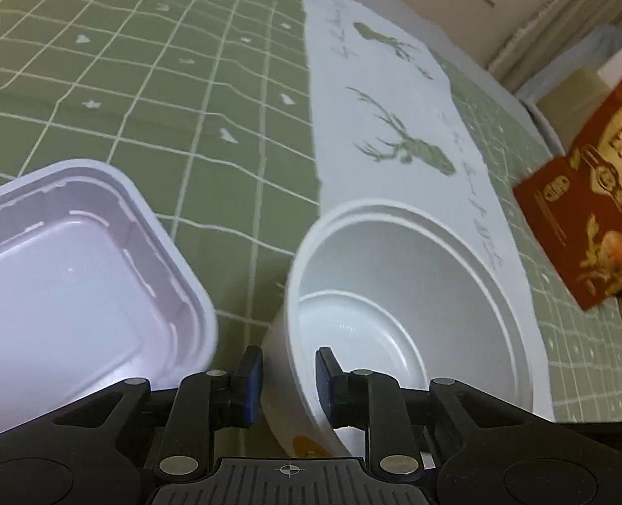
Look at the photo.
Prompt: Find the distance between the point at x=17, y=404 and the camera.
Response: 11.6 cm.

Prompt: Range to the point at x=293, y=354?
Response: 11.4 cm.

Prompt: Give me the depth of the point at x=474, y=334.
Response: 18.6 cm.

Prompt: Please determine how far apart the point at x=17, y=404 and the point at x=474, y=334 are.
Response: 23.0 cm.

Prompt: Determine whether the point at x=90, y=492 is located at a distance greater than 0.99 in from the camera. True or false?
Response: True.

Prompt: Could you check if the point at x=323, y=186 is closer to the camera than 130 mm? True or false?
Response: False.

